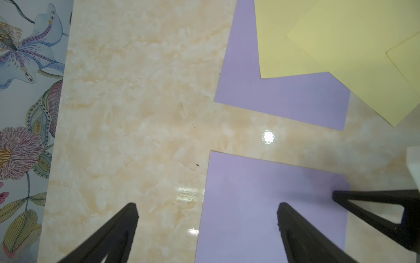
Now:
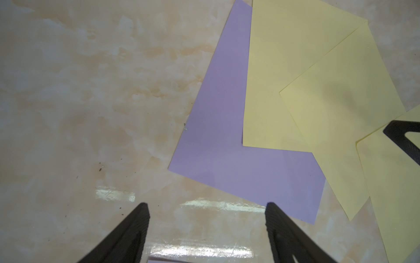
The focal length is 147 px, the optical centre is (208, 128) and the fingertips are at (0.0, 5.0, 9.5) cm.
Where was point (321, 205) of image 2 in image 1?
[349, 113]
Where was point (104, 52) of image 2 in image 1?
[174, 49]
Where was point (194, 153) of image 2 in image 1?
[228, 89]
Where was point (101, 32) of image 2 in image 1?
[172, 40]
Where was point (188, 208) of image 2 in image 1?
[229, 122]
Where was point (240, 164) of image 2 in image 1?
[263, 91]
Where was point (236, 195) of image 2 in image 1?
[262, 112]
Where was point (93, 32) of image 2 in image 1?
[169, 42]
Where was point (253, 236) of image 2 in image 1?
[280, 140]
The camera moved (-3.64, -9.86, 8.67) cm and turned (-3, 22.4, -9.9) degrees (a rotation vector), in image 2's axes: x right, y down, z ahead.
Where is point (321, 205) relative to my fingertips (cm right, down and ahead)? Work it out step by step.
In image 1: (349, 113)
Lens distortion: small, but non-square pixels can throw off triangulation
Depth by eye ≈ 19.2 cm
Right of the camera ≈ 14.8 cm
Down from the camera ≈ 9.4 cm
From the fingertips = (right, down, depth) - fingertips = (14.8, 9.4, 19.2) - (0.0, 5.0, 9.5) = (14.8, 4.4, 9.7) cm
Would the fingertips close on that exact spot? no
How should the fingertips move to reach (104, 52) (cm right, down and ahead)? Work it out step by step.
In image 1: (174, 49)
Lens distortion: small, but non-square pixels can throw off triangulation
Depth by eye ≈ 13.4 cm
Right of the camera ≈ -9.5 cm
Down from the camera ≈ -6.5 cm
From the fingertips = (right, down, depth) - fingertips = (-9.5, -6.5, 13.4) - (0.0, 5.0, 9.5) = (-9.5, -11.5, 3.9) cm
Would the fingertips close on that exact spot? no
